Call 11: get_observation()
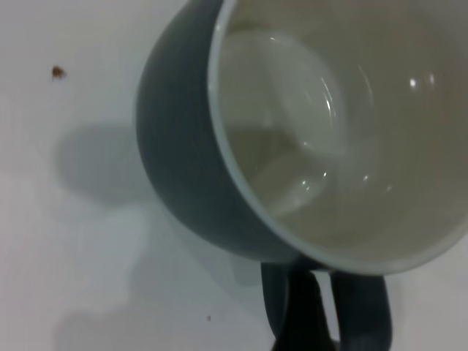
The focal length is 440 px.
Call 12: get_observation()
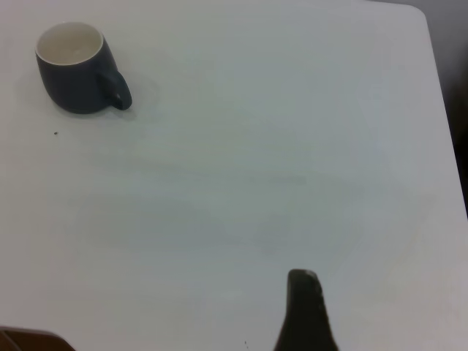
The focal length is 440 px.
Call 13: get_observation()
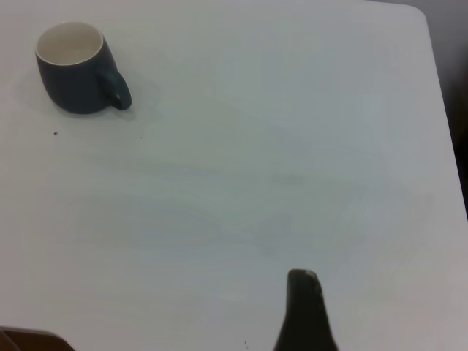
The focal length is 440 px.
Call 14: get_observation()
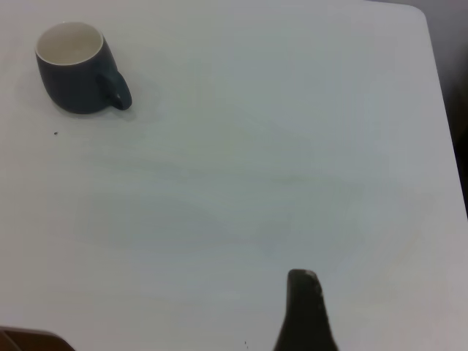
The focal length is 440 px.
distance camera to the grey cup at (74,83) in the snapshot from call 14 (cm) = 54.1
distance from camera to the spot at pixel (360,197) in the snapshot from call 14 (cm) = 54.5
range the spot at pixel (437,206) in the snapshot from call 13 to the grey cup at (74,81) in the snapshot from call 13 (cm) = 46.3
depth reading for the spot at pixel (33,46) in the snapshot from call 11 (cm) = 16.8
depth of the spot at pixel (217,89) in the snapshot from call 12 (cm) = 63.1
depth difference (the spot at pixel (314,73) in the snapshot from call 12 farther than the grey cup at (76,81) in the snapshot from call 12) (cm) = 11.2
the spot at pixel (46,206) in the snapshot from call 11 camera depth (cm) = 17.0
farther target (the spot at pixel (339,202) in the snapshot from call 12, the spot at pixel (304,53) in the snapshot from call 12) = spot at pixel (304,53) in the snapshot from call 12
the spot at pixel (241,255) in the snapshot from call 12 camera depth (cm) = 50.1
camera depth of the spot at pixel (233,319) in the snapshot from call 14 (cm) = 46.5
